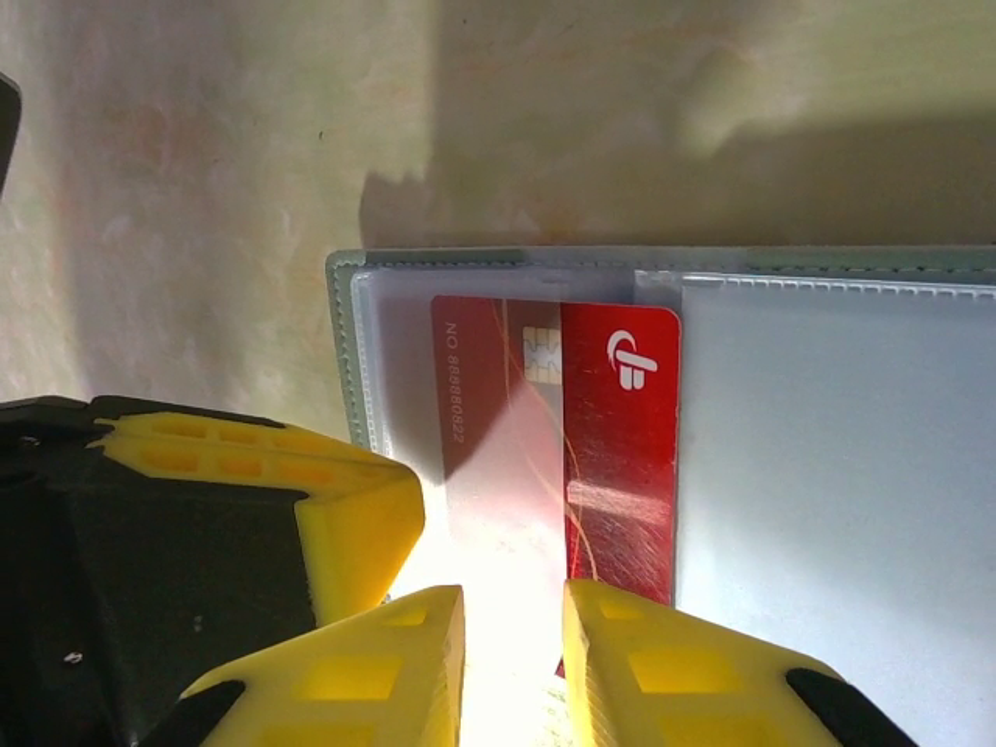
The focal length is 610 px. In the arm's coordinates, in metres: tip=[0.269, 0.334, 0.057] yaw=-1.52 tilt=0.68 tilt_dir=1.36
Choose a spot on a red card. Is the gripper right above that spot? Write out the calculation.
Red card: pixel (623, 452)
Spot straight below the gripper: (615, 524)
Gap right in the picture ≈ 0.002 m
Gap up in the picture ≈ 0.016 m
Picture right, in the arm's axes = (cos(yaw), sin(yaw)) = (cos(-1.52), sin(-1.52)) = (0.051, -0.999)
Picture up, in the arm's axes = (-sin(yaw), cos(yaw)) = (0.999, 0.051)
Move = gap right · picture right + gap up · picture up = 0.002 · (0.051, -0.999) + 0.016 · (0.999, 0.051) = (0.016, -0.001) m
New position = tip + move = (0.269, 0.334) + (0.016, -0.001) = (0.285, 0.333) m
Length of the move = √(0.016² + (-0.001)²) = 0.016 m
Lined up (within 0.02 m)? 0.016 < 0.02, so yes
